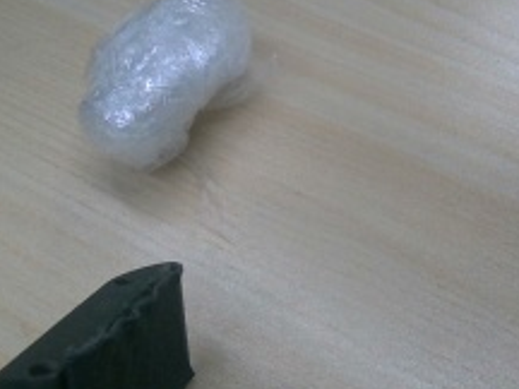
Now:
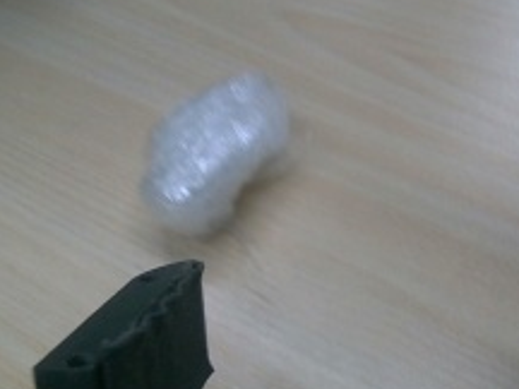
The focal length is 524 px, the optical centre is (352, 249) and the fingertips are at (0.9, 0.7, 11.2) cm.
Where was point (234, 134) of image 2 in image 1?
[187, 52]
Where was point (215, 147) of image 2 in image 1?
[164, 66]
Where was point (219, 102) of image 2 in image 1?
[169, 14]
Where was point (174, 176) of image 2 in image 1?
[116, 98]
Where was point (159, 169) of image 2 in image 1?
[100, 90]
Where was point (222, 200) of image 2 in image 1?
[174, 128]
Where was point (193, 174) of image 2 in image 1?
[138, 96]
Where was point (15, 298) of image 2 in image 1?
out of view
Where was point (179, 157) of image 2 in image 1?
[122, 76]
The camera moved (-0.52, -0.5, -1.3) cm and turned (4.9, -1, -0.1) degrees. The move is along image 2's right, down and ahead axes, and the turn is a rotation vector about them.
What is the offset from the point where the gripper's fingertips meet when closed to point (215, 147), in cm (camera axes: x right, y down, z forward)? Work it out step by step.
Match in image 1: (164, 66)
Lens distortion: small
Without the rotation = (164, 66) rotated by (-4.9, 1, 0.1) degrees = (179, 116)
Shift in x = 179 - 215 = -36 px
Pixels from centre = 179 - 352 = -173 px
Depth = (focal length * move right - pixels from centre * move ahead) / shift = (524 * (-0.52) - (-173) * (-1.3)) / (-36) = (-272.48 - 224.9) / (-36) = -497.38 / (-36) = 13.8 cm
Right of the camera = (x - centre x) * depth / focal length = (215 - 352) * 13.8 / 524 = -3.6 cm
Down from the camera = (y - centre y) * depth / focal length = (147 - 249) * 13.8 / 524 = -2.7 cm
From the fingertips = (right, down, depth) - fingertips = (-3.6, -2.7, 13.8) - (0.9, 0.7, 11.2) = (-4.5, -3.4, 2.6) cm
If I closed now, would that point be between the fingertips? no
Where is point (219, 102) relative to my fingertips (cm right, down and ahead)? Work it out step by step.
Match in image 1: (169, 14)
Lens distortion: small
Without the rotation = (169, 14) rotated by (-4.9, 1, 0.1) degrees = (185, 67)
Shift in y = 67 - 102 = -35 px
Pixels from centre = 67 - 249 = -182 px
Depth = (focal length * move down - pixels from centre * move ahead) / shift = (524 * (-0.5) - (-182) * (-1.3)) / (-35) = (-262 - 236.6) / (-35) = -498.6 / (-35) = 14.2 cm
Right of the camera = (x - centre x) * depth / focal length = (219 - 352) * 14.2 / 524 = -3.6 cm
Down from the camera = (y - centre y) * depth / focal length = (102 - 249) * 14.2 / 524 = -4.0 cm
From the fingertips = (right, down, depth) - fingertips = (-3.6, -4.0, 14.2) - (0.9, 0.7, 11.2) = (-4.5, -4.7, 3.0) cm
If I closed now, would that point be between the fingertips? no
